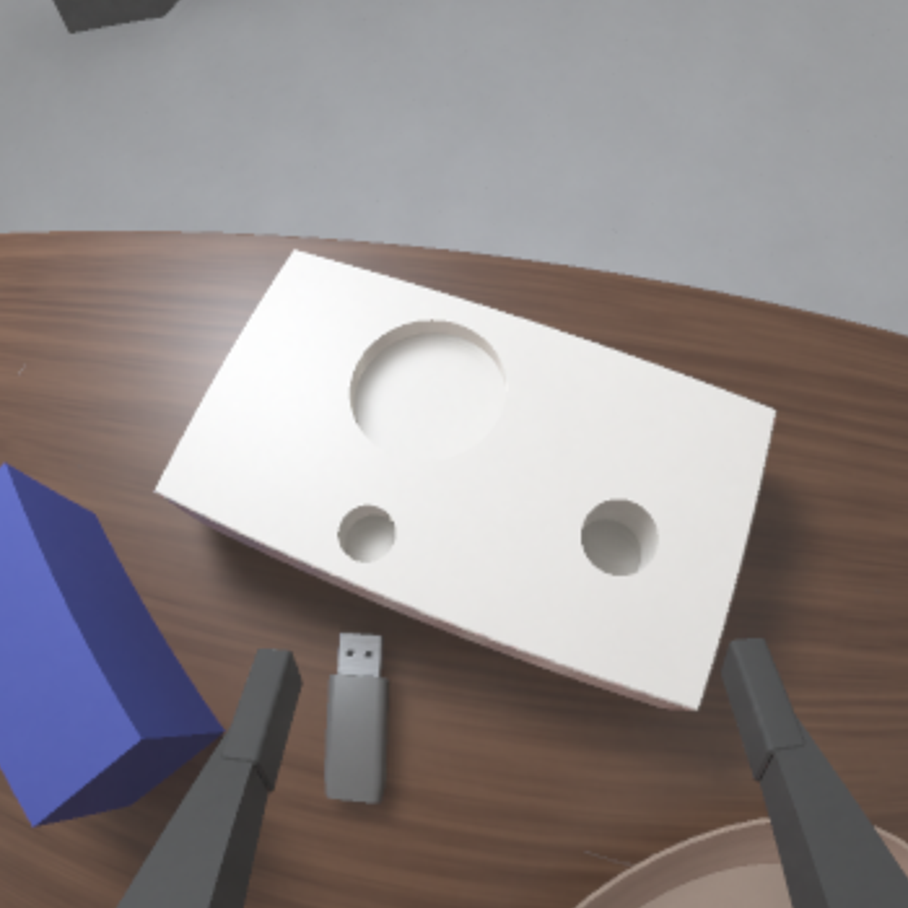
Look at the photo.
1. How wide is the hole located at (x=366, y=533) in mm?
Roughly 15 mm
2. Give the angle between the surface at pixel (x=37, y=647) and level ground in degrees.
Roughly 0°
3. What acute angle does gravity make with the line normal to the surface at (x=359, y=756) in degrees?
Roughly 0°
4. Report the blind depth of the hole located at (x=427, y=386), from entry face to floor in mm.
Roughly 7 mm
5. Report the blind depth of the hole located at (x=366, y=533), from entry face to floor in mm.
Roughly 9 mm
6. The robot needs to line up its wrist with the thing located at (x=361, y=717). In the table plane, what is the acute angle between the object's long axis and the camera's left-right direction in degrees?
Roughly 87°
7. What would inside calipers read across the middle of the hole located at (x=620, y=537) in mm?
Roughly 20 mm
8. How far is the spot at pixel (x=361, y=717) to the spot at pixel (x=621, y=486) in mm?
Roughly 94 mm
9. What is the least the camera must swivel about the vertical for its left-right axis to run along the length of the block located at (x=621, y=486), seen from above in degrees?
Roughly 22°
